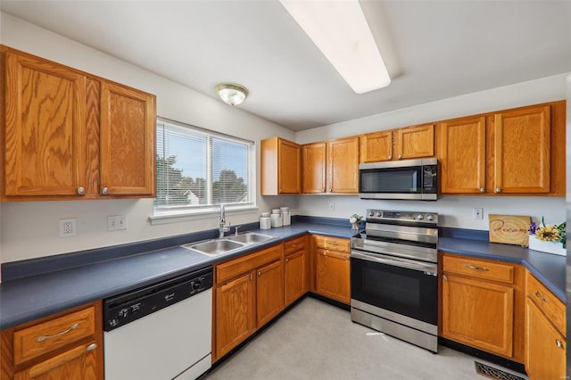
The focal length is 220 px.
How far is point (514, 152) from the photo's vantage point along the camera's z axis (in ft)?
6.34

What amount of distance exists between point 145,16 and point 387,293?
294 cm

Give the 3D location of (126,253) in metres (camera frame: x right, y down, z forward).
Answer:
(-1.28, 0.51, 1.76)

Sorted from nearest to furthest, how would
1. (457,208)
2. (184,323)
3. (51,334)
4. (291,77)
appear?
(51,334) → (184,323) → (291,77) → (457,208)

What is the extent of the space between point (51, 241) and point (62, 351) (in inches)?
29.8

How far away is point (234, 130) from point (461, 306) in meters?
2.93

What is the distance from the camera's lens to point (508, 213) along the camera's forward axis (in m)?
2.18

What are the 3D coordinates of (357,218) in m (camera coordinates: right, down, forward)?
(0.97, 0.38, 2.95)

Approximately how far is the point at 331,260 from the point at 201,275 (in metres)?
1.62

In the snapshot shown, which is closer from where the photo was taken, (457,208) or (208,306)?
(208,306)

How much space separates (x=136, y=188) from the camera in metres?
1.60

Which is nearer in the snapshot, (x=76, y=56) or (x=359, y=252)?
(x=76, y=56)

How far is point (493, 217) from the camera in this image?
2.20 metres

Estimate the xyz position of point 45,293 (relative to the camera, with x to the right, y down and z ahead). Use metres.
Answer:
(-1.25, 0.54, 1.14)

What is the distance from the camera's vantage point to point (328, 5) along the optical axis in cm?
108

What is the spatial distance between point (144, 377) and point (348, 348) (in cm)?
163

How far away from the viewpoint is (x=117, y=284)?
1.26 m

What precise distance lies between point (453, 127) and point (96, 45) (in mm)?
3159

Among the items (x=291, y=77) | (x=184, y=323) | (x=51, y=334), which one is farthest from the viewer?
(x=291, y=77)

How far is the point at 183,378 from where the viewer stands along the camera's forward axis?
4.99 ft

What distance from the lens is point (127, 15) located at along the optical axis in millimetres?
1320

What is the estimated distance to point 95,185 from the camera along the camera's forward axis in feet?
4.61

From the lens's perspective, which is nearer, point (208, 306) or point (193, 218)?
point (208, 306)
